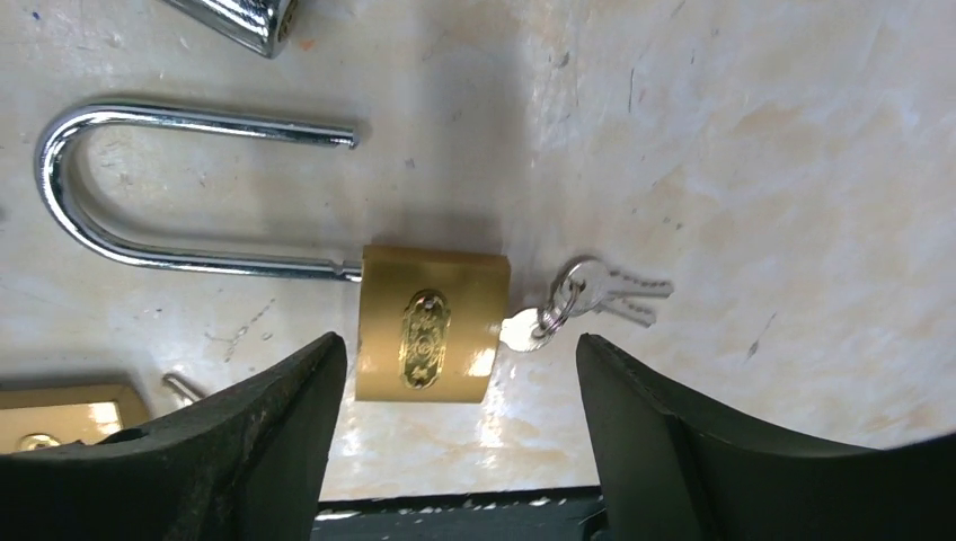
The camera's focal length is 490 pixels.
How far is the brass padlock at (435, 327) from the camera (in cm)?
15.6
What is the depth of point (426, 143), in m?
0.137
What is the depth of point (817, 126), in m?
0.151
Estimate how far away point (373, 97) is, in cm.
12.9
